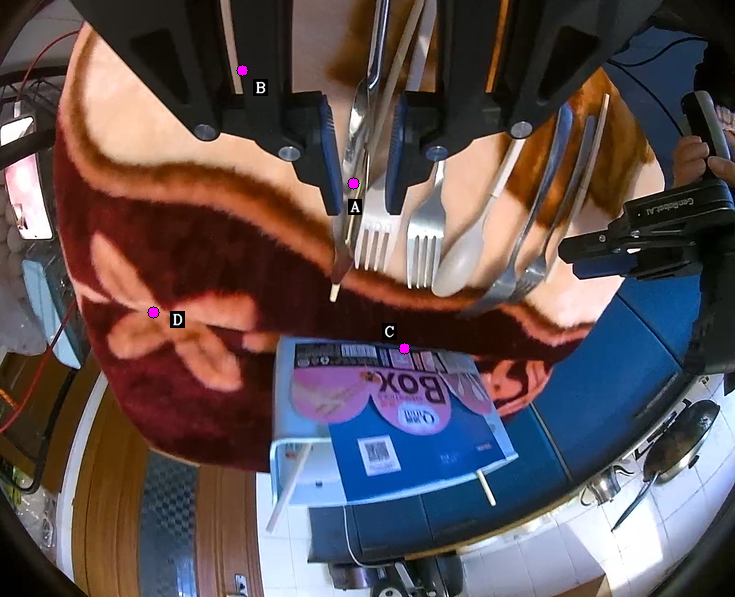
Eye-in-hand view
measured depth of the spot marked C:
22.3 cm.
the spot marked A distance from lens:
14.6 cm.
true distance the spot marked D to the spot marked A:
18.6 cm.
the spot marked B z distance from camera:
4.6 cm.
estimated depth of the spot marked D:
17.8 cm.
